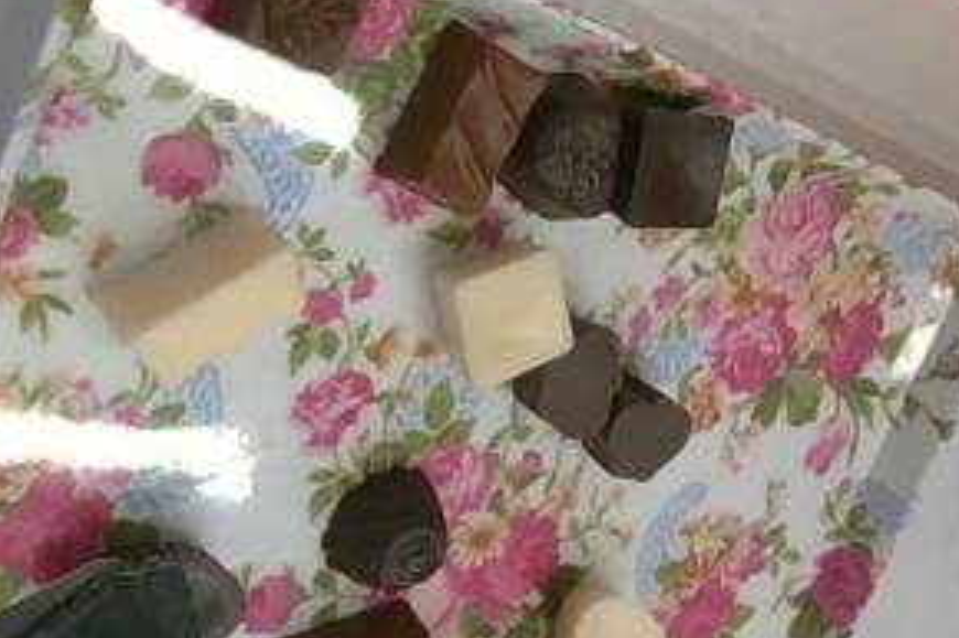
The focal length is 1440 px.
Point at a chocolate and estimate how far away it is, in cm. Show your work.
Pixel: (458, 130)
Endpoints: (424, 196), (498, 48)
Size in pixels = sqrt((498 - 424)^2 + (196 - 48)^2) = 165 px
Real size: about 3.3 cm
Depth = focal length * real size / size in pixels = 1440 * 3.3 / 165 = 28.8 cm
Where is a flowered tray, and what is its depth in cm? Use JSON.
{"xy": [808, 315], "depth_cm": 40.1}
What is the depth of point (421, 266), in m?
0.315
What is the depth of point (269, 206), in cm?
28.9
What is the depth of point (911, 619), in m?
0.506
